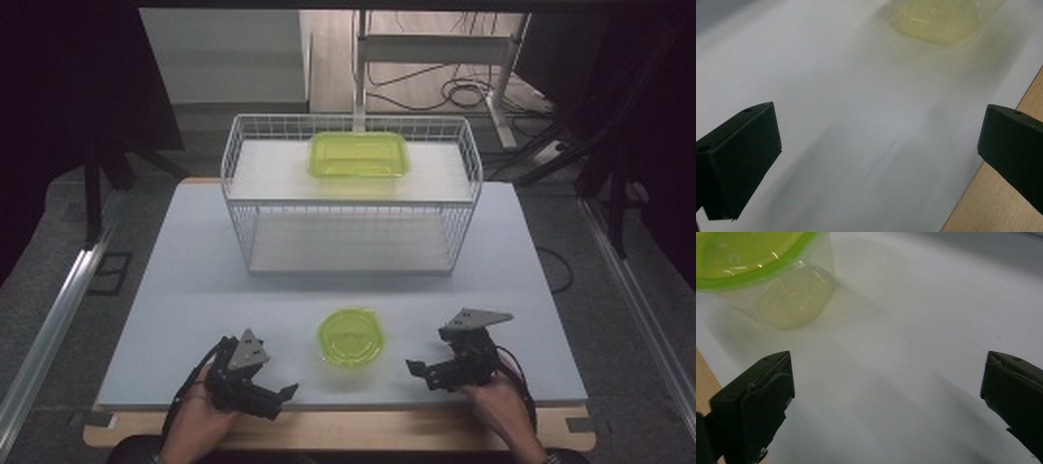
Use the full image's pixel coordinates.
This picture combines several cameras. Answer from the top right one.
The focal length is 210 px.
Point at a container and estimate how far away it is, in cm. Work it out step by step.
Location: (936, 19)
Endpoints: (893, 22), (977, 22)
Apparent size = 977 - 893 = 84 px
Physical size ≈ 7.0 cm
Depth = focal length * physical size / apparent size = 210 * 7.0 / 84 = 17.5 cm
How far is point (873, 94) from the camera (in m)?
0.138
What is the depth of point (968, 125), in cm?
13.0
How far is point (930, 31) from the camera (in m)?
0.165
